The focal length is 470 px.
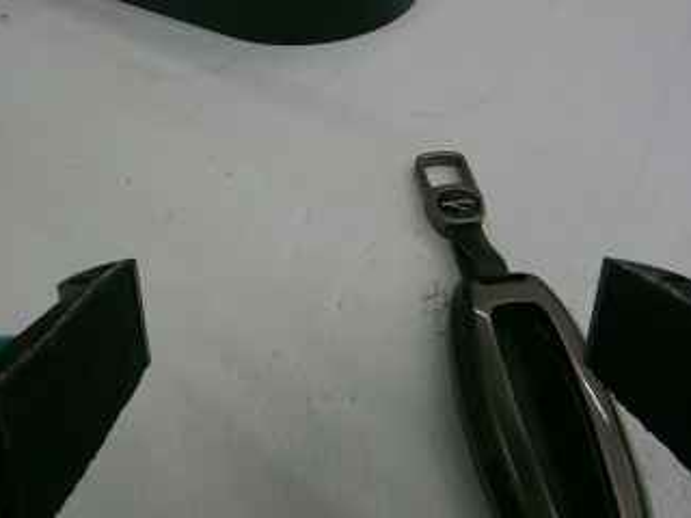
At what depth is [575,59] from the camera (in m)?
0.249

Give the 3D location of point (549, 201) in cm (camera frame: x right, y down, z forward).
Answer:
(8.0, -2.3, 19.1)

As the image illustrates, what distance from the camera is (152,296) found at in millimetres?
163

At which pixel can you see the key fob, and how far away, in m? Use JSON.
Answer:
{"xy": [534, 378], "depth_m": 0.136}

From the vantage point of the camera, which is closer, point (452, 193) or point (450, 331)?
point (450, 331)

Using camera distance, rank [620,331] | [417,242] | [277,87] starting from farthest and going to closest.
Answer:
[277,87], [417,242], [620,331]

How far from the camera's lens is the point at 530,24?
0.270m

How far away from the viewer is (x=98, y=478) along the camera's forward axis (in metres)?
0.128

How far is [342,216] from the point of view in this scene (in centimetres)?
18.5

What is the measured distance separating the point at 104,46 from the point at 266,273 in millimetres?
193

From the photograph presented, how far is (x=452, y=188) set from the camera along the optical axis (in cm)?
18.3

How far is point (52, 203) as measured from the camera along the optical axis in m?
0.189

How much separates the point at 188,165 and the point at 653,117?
0.211m

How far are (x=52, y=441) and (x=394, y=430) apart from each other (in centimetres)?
9.6

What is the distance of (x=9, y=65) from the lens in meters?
0.252

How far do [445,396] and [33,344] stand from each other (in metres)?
0.114

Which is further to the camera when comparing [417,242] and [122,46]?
[122,46]

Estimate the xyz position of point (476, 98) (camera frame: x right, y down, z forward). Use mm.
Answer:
(63, -78, 230)
